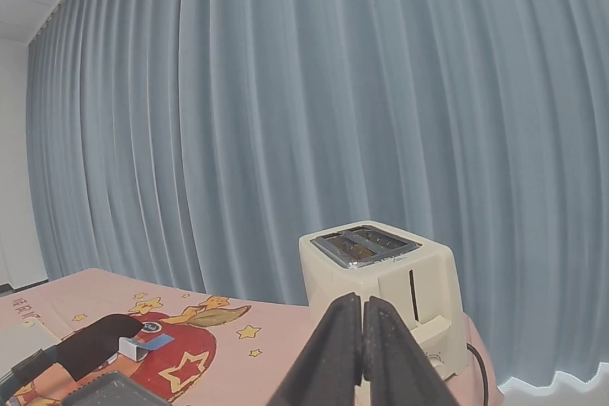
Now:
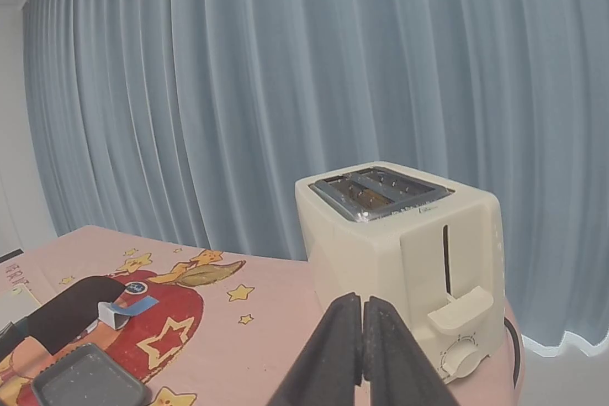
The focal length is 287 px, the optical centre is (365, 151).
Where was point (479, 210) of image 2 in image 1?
[436, 258]
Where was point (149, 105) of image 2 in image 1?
[153, 156]
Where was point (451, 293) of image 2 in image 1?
[419, 320]
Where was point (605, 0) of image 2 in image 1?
[571, 61]
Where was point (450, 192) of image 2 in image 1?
[418, 246]
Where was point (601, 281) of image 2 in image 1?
[586, 320]
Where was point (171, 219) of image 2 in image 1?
[169, 266]
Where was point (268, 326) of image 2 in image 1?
[275, 357]
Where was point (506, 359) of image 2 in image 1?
[472, 383]
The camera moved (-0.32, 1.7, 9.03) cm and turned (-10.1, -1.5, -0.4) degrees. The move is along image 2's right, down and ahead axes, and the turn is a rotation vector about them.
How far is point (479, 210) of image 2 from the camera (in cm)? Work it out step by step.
In image 1: (436, 258)
Lens distortion: small
With the camera's turn undone = (436, 258) rotated by (10.1, 1.5, 0.4) degrees = (440, 204)
Parallax in x = 440 - 479 = -39 px
Pixels from centre = 440 - 365 = 75 px
Depth = (focal length * move right - pixels from centre * move ahead) / parallax = (287 * (-0.32) - 75 * 9.03) / (-39) = (-91.84 - 677.25) / (-39) = -769.09 / (-39) = 19.7 cm
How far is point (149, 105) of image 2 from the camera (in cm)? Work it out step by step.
In image 1: (153, 156)
Lens distortion: too large to triangulate
Depth by eye: about 114.5 cm
